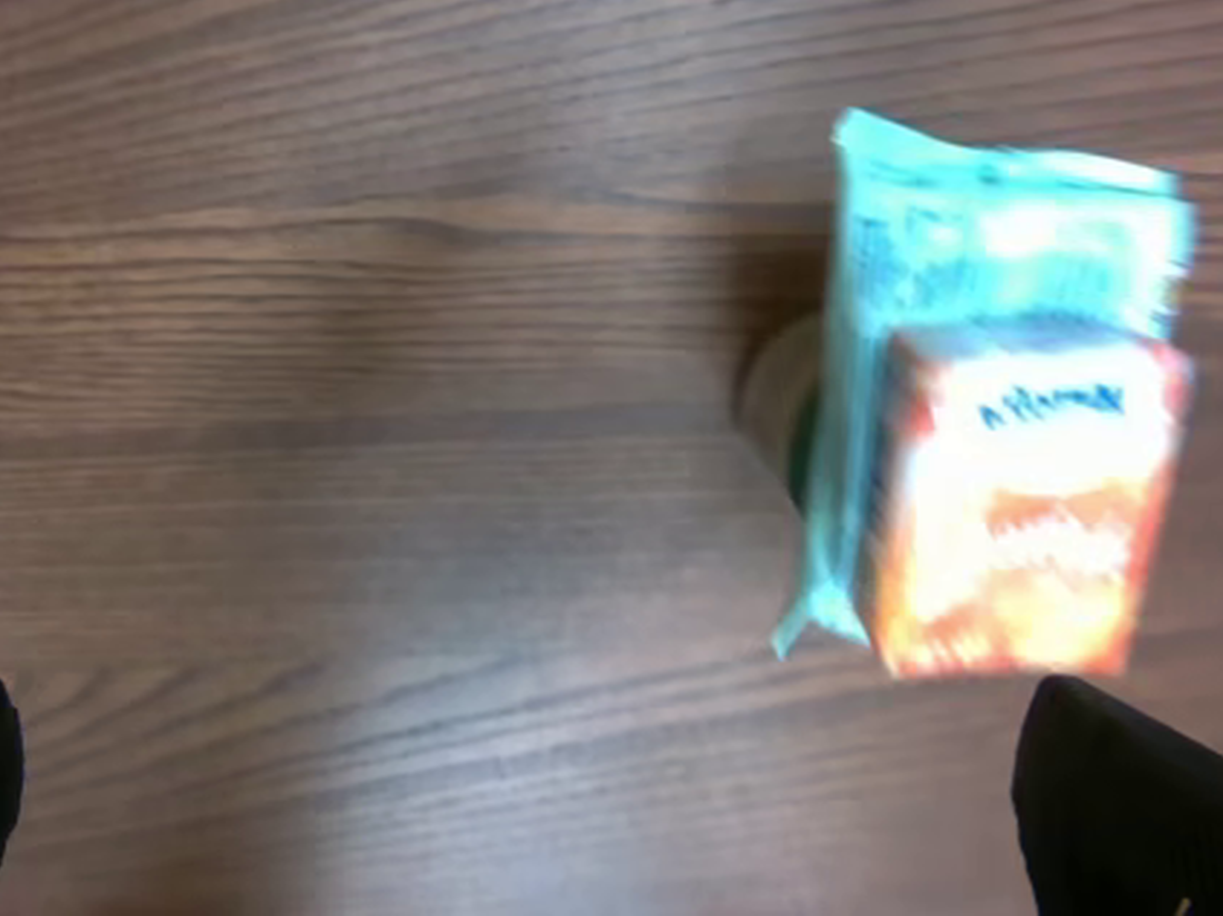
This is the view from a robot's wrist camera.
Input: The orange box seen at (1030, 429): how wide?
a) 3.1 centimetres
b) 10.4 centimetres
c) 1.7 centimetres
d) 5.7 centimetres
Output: d) 5.7 centimetres
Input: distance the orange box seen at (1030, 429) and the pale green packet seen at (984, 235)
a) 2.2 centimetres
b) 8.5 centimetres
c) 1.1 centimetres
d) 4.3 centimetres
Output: d) 4.3 centimetres
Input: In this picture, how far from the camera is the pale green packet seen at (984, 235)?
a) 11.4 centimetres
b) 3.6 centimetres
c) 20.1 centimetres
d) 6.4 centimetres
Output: c) 20.1 centimetres
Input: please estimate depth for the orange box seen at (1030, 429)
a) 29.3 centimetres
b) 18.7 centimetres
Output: b) 18.7 centimetres
